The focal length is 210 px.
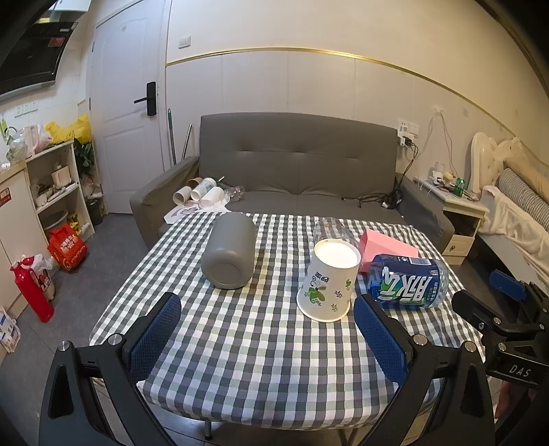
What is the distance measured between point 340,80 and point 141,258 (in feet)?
5.21

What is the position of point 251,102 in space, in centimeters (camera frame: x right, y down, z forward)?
(-9.1, -77.7, 106.5)

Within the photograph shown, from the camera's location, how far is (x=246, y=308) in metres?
0.25

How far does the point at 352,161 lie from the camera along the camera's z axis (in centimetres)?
104.3

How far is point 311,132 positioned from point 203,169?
0.65 m

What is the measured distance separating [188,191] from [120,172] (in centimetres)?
93.0

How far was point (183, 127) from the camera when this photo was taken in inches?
46.35

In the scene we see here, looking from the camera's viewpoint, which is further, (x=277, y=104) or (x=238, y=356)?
(x=277, y=104)

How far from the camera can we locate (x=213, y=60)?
3.052 feet

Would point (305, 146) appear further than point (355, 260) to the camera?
Yes

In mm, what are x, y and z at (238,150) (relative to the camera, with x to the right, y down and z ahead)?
(-159, -476, 1110)

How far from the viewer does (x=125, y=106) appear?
3.620 feet

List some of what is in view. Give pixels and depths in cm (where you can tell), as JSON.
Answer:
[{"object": "pink box", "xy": [384, 249]}, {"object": "grey cylinder", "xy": [228, 256], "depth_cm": 24.9}, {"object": "checked desk", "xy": [240, 343], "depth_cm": 20.8}, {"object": "blue-labelled bottle", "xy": [408, 283], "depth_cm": 21.0}]

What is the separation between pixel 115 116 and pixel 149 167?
0.57 metres

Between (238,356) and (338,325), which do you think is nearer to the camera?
(238,356)

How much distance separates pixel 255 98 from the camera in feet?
3.44

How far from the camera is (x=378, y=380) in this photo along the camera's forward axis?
0.16m

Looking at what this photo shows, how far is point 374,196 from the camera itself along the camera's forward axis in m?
1.09
